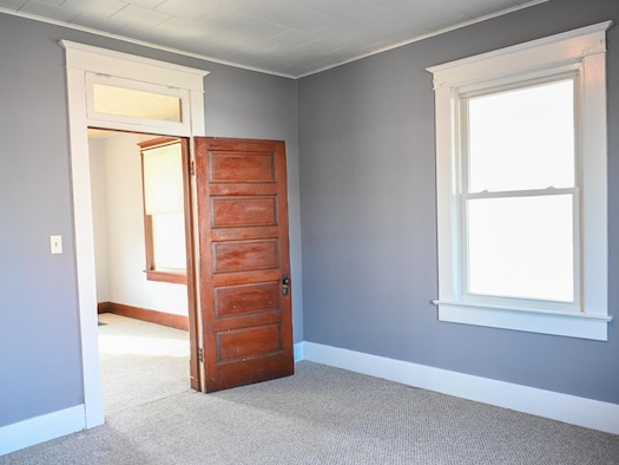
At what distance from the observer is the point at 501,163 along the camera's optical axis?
3633mm

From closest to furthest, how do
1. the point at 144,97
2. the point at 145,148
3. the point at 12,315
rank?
the point at 12,315 < the point at 144,97 < the point at 145,148

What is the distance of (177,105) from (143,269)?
356cm

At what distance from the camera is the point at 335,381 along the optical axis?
13.8 ft

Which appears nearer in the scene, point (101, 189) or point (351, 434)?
point (351, 434)

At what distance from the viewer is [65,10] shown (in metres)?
3.07

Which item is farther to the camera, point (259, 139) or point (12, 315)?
point (259, 139)

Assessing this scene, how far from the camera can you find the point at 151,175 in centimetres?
677

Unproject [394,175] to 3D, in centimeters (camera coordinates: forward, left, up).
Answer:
(413, -70, 47)

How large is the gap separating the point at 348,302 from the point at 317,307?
0.39m

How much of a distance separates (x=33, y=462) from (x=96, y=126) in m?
2.18

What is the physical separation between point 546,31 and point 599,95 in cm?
56

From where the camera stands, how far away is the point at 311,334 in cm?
484

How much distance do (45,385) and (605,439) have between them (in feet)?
11.5

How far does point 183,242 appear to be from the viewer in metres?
6.45

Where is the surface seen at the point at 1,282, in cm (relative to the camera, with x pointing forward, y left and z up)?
(301, 191, -31)

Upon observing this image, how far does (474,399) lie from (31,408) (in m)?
3.06

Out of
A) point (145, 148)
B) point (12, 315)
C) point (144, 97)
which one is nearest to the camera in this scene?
point (12, 315)

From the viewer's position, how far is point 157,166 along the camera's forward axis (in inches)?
263

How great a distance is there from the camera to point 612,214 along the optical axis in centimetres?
309

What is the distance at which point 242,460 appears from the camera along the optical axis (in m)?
2.83

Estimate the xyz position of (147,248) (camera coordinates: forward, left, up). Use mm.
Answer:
(6917, 2279, -225)

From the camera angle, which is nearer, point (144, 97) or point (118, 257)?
point (144, 97)
